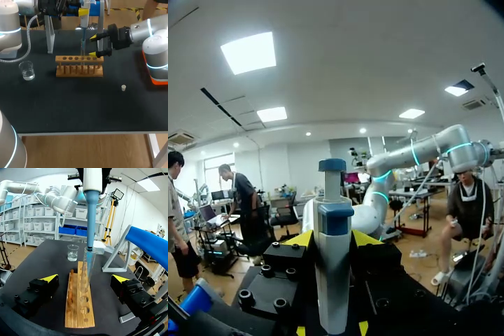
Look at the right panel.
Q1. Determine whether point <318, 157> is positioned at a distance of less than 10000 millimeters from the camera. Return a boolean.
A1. True

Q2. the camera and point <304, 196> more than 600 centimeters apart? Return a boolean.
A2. False

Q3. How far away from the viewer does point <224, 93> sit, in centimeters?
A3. 161.1

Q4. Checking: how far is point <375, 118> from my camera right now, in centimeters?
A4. 419.2

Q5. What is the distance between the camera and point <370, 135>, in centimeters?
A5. 566.4

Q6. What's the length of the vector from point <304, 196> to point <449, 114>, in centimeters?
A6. 533.3

